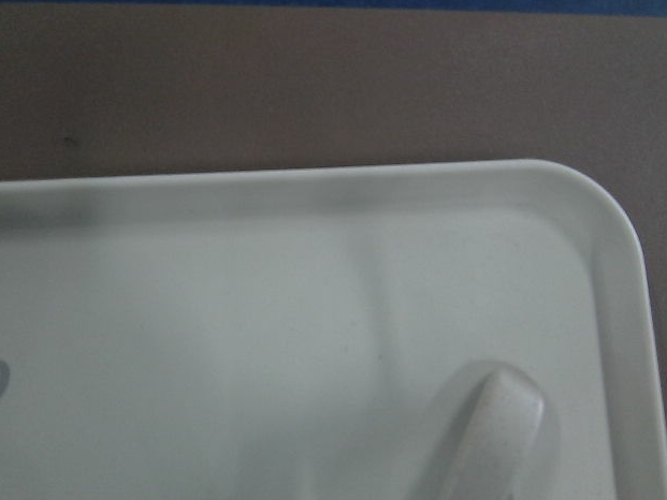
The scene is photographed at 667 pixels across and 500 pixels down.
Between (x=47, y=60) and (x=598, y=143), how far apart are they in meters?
0.178

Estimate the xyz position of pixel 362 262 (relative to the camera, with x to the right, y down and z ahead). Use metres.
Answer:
(0.009, 0.004, 0.153)

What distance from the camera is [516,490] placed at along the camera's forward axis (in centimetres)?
14.8

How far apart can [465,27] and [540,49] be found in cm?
2.7

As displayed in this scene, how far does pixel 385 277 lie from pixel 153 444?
0.272 feet

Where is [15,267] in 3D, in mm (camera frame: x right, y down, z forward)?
(-92, 5, 144)

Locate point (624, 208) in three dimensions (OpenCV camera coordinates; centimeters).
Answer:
(9.5, -1.4, 16.4)

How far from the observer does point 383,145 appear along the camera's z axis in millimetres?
160

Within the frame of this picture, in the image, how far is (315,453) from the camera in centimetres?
14.5

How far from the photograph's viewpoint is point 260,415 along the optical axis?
5.70 inches

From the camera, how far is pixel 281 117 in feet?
0.519

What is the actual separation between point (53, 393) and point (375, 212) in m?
0.107

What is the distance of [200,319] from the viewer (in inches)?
5.79

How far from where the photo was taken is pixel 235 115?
15.7cm

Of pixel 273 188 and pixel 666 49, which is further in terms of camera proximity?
pixel 666 49

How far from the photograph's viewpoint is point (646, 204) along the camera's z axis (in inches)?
6.48

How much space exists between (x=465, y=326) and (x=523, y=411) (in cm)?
3.1

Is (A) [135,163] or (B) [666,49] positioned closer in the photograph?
(A) [135,163]

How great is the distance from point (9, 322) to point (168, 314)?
0.045m

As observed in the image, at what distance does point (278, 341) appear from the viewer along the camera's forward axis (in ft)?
0.486
